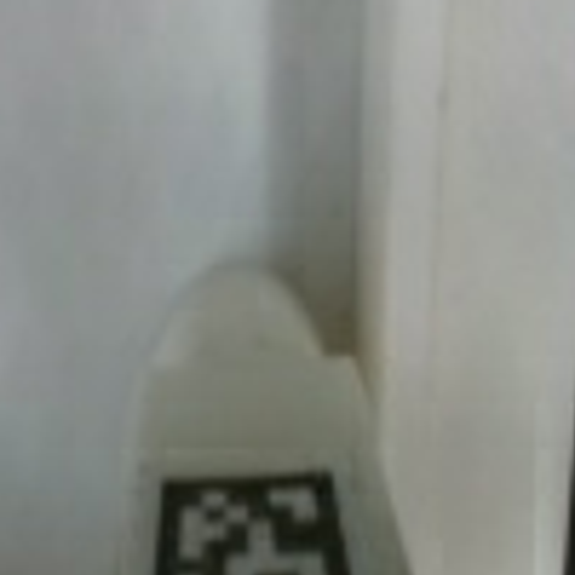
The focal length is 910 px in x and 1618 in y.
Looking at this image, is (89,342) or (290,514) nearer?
(290,514)

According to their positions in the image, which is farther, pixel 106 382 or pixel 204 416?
pixel 106 382

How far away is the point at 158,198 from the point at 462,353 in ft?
0.169

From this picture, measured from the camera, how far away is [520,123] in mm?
127

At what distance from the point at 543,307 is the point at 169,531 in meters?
0.060

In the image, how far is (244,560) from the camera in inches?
3.67

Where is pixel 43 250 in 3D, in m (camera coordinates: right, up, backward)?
(-0.041, 0.004, -0.150)

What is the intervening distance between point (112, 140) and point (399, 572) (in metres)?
0.076

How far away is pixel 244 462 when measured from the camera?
0.108m

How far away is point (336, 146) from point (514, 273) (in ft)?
0.111

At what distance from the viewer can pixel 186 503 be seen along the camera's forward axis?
0.334 feet

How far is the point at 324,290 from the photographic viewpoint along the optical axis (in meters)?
0.155

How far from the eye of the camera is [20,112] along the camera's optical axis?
0.146 meters

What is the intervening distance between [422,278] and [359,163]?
26 mm

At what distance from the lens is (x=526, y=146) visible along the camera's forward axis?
0.420 feet

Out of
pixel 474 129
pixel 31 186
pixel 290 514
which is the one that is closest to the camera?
pixel 290 514

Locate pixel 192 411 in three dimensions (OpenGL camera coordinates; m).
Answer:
(-0.012, -0.009, -0.119)

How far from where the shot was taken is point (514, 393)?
133 millimetres

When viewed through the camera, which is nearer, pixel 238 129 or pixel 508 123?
pixel 508 123

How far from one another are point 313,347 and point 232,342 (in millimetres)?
14

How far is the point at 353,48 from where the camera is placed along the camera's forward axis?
0.492 ft

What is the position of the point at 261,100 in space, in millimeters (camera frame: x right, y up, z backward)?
(-4, 17, -150)

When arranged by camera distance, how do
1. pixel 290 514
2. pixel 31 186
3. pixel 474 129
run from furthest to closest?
1. pixel 31 186
2. pixel 474 129
3. pixel 290 514
